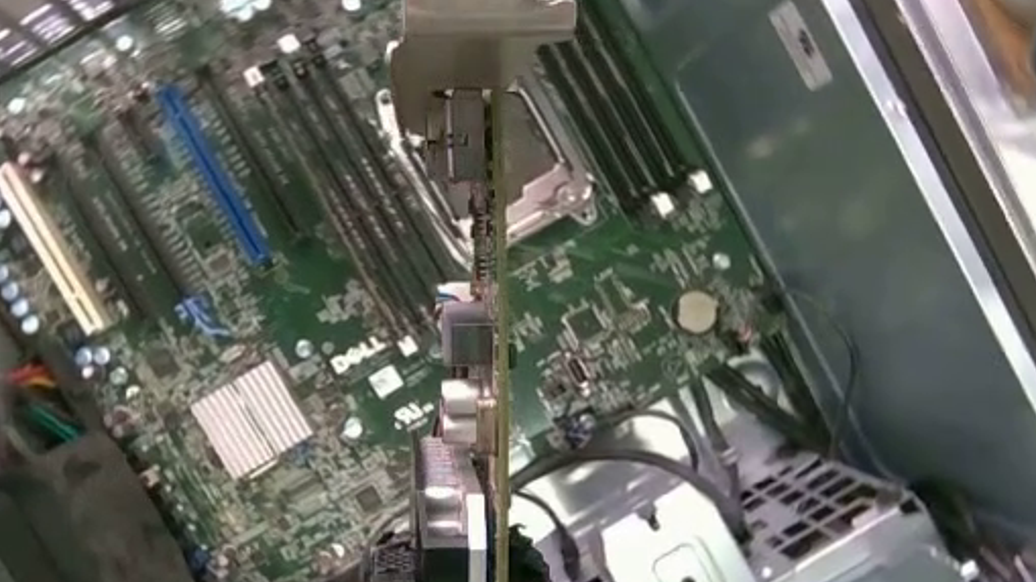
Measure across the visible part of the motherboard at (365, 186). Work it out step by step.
Physical span ≈ 31.1 cm
Edge pixels: (56, 353), (638, 39)
Apparent span = √((638 - 56)² + (353 - 39)²) = 661 px
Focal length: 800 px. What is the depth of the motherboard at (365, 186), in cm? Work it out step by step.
Distance = focal length · physical span / apparent span = 800 · 31.1 / 661 = 37.6 cm
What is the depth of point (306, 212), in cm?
37.7
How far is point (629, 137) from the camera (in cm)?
38.0
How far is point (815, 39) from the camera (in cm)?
25.8
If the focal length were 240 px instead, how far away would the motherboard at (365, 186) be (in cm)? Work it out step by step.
Distance = focal length · physical span / apparent span = 240 · 31.1 / 661 = 11.3 cm
